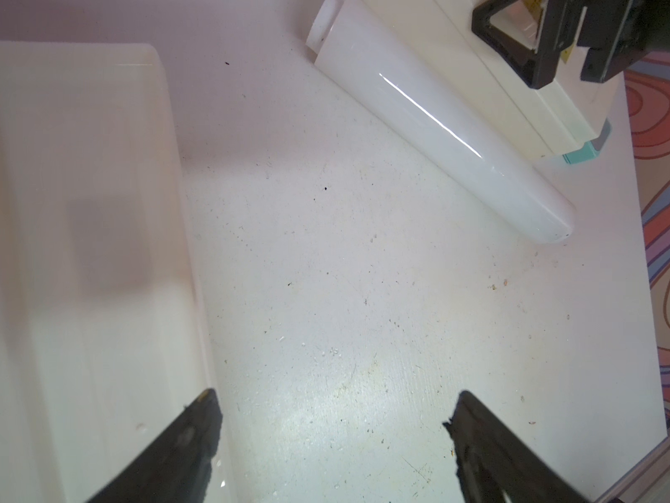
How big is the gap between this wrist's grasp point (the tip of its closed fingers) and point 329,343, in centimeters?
15.8

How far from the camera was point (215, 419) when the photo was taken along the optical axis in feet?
0.298

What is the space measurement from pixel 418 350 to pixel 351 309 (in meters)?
0.086

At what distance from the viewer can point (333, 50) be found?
0.716 ft

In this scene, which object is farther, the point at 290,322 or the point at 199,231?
the point at 290,322

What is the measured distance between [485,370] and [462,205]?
176 mm

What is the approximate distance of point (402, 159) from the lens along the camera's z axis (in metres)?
0.280

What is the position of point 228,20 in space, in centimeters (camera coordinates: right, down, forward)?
(-8.6, -17.4, 22.2)

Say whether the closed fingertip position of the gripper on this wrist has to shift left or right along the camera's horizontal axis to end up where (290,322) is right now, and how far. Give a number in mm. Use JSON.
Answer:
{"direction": "left", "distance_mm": 37}

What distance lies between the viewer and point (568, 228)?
300mm

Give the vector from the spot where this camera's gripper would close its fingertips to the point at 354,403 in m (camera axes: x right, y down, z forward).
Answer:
(0.019, 0.082, 0.165)

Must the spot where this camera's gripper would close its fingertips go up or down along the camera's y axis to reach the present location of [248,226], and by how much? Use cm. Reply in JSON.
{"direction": "up", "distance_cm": 6.8}

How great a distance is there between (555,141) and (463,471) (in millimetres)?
295

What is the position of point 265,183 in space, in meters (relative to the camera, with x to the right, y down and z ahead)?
(-0.058, -0.053, 0.231)

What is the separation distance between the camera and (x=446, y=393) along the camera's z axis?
0.300m

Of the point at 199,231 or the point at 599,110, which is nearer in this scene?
the point at 199,231

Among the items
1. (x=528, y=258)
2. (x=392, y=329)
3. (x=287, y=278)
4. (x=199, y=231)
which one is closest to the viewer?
(x=199, y=231)

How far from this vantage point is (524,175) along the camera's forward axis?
27.4cm

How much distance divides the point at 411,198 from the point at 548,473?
0.243m

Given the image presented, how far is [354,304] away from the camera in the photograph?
0.261 meters

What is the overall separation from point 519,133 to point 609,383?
38.6cm

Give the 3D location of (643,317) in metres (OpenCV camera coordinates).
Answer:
(0.486, 0.098, 0.447)

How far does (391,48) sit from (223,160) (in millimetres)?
157

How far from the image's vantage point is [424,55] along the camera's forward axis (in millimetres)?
240

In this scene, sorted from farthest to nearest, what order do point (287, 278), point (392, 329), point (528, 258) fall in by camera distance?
point (528, 258), point (392, 329), point (287, 278)

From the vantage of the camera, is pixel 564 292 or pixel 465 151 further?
pixel 564 292

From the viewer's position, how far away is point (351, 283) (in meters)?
0.260
